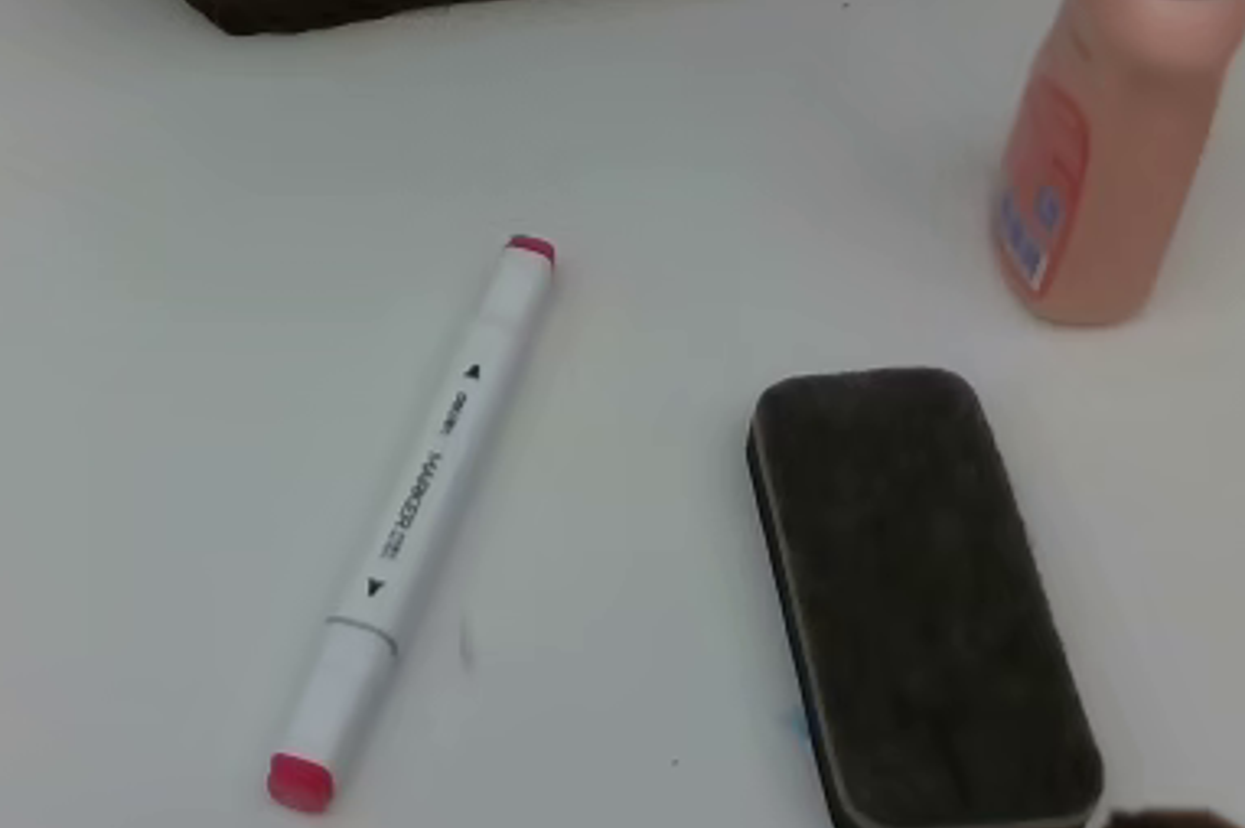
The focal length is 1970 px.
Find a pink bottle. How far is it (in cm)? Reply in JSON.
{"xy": [1116, 115], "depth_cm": 43.2}
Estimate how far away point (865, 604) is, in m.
0.425
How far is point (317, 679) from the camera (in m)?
0.425
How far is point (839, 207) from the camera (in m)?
0.516
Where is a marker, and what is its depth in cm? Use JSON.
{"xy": [369, 624], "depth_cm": 43.3}
